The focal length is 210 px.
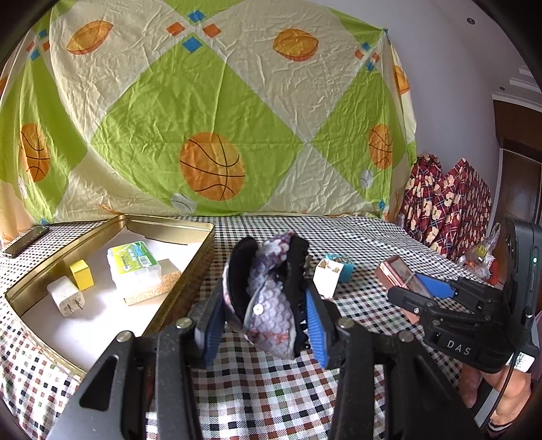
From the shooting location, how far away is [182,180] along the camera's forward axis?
428 mm

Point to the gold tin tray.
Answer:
(194,267)

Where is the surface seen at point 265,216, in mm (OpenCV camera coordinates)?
(1, -40, 549)

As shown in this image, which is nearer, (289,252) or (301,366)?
(289,252)

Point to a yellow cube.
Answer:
[81,273]

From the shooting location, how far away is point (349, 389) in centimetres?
4.4

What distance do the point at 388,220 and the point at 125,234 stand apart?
2.672 ft

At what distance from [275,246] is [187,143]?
1.282ft

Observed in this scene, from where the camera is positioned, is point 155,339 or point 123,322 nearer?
point 155,339

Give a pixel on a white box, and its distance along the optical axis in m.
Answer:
[326,275], 0.245 m

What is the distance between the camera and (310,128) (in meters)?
0.485

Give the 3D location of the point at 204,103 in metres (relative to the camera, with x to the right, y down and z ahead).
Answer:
(-0.132, -0.281, 0.376)

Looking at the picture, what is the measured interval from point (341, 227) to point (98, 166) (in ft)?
2.103

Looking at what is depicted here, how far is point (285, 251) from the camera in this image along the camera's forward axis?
0.359ft

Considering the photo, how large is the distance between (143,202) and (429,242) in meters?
1.035

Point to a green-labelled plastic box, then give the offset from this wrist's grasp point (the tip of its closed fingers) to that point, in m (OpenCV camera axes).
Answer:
(134, 267), offset (-0.127, 0.001, 0.040)

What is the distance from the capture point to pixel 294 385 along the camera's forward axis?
13.5 cm

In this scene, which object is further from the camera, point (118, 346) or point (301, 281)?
point (301, 281)

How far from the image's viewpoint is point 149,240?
0.331m

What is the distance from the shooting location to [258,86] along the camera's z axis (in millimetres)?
401

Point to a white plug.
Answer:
(65, 299)

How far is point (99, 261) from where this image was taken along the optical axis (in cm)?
23.6

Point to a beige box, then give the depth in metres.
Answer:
(152, 289), 0.193 metres
